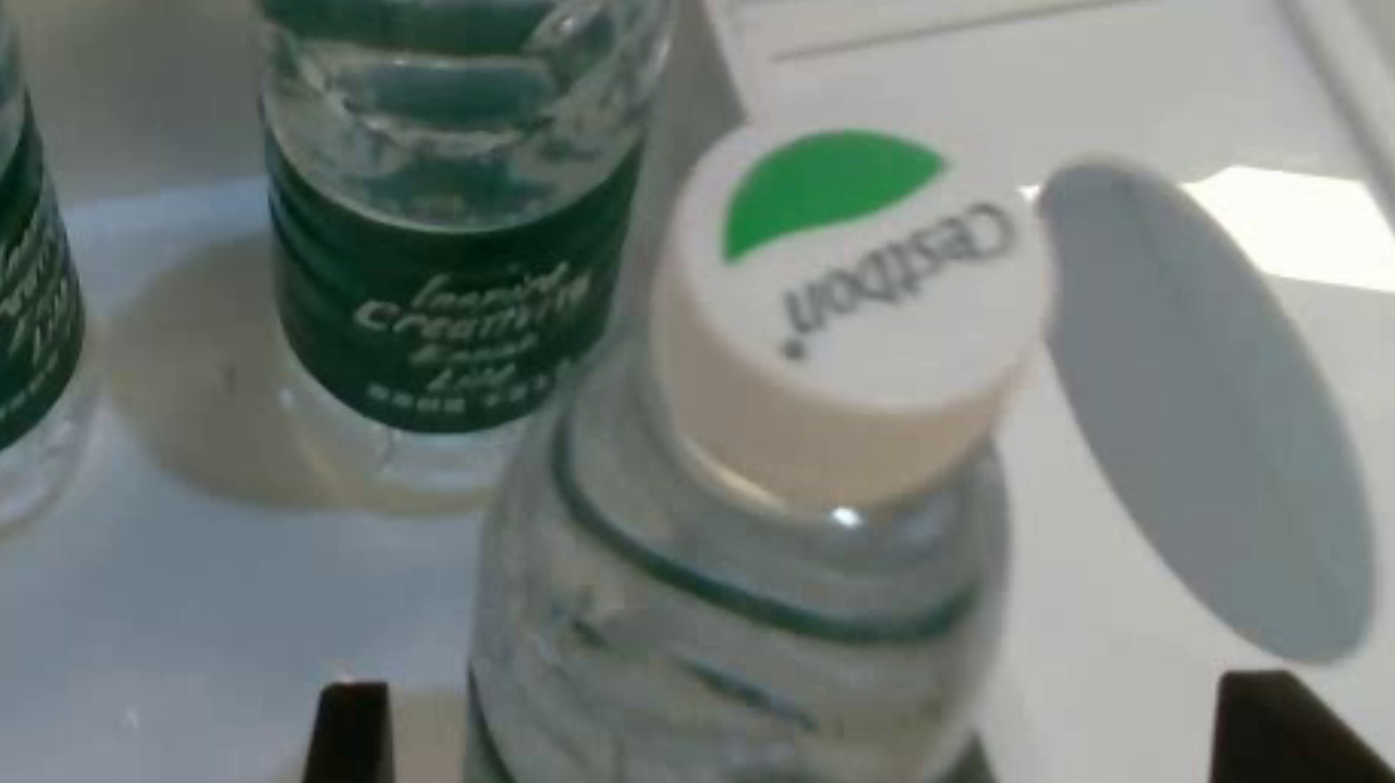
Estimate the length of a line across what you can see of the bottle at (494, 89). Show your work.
Actual size ≈ 5.4 cm
Edges: (263, 89), (653, 89)
Size in the image = 653 - 263 = 390 px
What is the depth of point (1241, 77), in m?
0.305
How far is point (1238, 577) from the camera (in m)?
0.286
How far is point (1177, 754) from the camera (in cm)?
25.0
